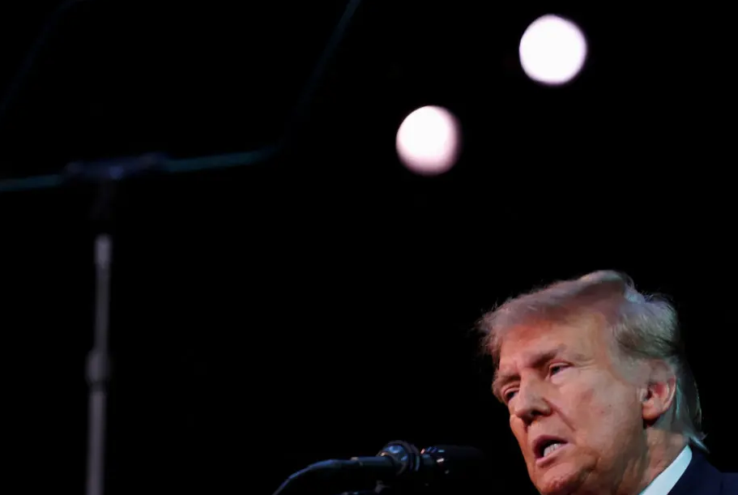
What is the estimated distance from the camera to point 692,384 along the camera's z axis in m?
6.86

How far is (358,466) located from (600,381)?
4.95 feet

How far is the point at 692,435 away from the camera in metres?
6.62

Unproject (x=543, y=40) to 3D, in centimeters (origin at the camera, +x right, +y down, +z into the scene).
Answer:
(63, -75, 887)

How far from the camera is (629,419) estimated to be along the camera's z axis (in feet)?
20.8

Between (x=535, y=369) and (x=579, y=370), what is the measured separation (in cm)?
14

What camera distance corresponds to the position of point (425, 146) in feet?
31.5

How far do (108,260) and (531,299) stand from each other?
1.80 m

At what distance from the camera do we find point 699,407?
688cm

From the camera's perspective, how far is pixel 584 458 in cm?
619

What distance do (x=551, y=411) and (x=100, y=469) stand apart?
1.88m

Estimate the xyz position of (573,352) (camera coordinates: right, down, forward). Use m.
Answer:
(0.54, 0.28, 6.46)

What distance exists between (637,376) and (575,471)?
0.44m

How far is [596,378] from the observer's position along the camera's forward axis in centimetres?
638

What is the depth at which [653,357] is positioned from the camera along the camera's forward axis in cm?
662

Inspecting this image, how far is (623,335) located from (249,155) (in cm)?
146

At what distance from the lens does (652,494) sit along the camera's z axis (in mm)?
6226

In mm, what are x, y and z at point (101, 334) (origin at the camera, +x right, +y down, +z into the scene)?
(-551, 180, 5061)
